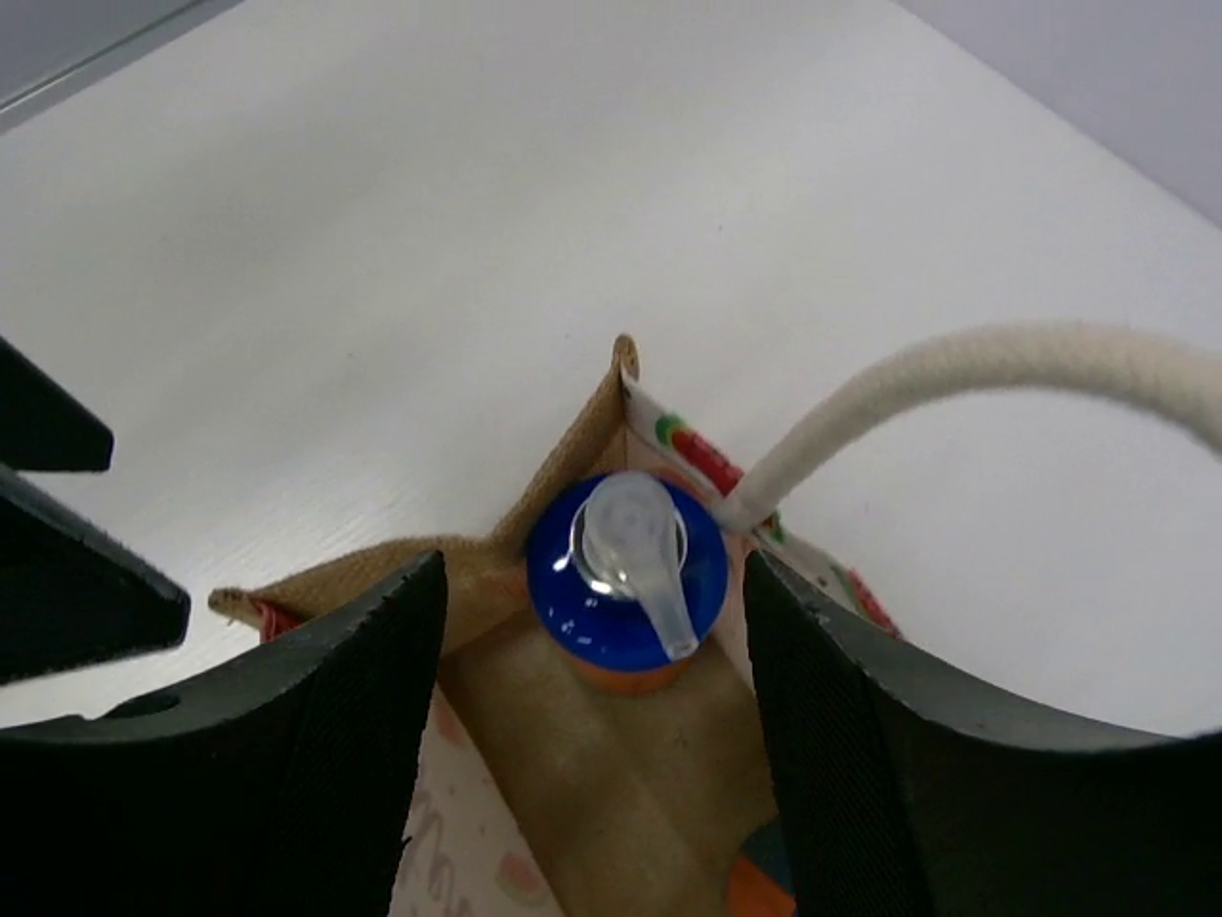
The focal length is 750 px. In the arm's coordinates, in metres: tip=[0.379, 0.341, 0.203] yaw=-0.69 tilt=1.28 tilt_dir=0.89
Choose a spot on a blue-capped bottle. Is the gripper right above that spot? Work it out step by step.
Blue-capped bottle: at (631, 574)
Spot straight below the gripper: (599, 616)
Offset right in the image ≈ 0.008 m
Offset up in the image ≈ 0.001 m
Image right, in the arm's axes = (cos(yaw), sin(yaw)) = (cos(-0.69), sin(-0.69)) = (0.771, -0.637)
Image up, in the arm's axes = (-sin(yaw), cos(yaw)) = (0.637, 0.771)
Move = offset right · image right + offset up · image up = 0.008 · (0.771, -0.637) + 0.001 · (0.637, 0.771) = (0.007, -0.004) m
Goal = tip + move = (0.379, 0.341) + (0.007, -0.004) = (0.386, 0.337) m
Distance to move = √(0.007² + (-0.004)²) = 0.008 m
Lined up (within 0.02 m)? 0.008 < 0.02, so yes
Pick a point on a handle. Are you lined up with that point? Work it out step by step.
Handle: at (955, 373)
Spot straight below the gripper: (599, 616)
Offset right in the image ≈ 0.058 m
Offset up in the image ≈ 0.018 m
Image right, in the arm's axes = (cos(yaw), sin(yaw)) = (cos(-0.69), sin(-0.69)) = (0.771, -0.637)
Image up, in the arm's axes = (-sin(yaw), cos(yaw)) = (0.637, 0.771)
Move = offset right · image right + offset up · image up = 0.058 · (0.771, -0.637) + 0.018 · (0.637, 0.771) = (0.056, -0.023) m
Goal = tip + move = (0.379, 0.341) + (0.056, -0.023) = (0.435, 0.318) m
Distance to move = √(0.056² + (-0.023)²) = 0.061 m
Lined up (within 0.02 m)? 0.061 ≥ 0.02, so no
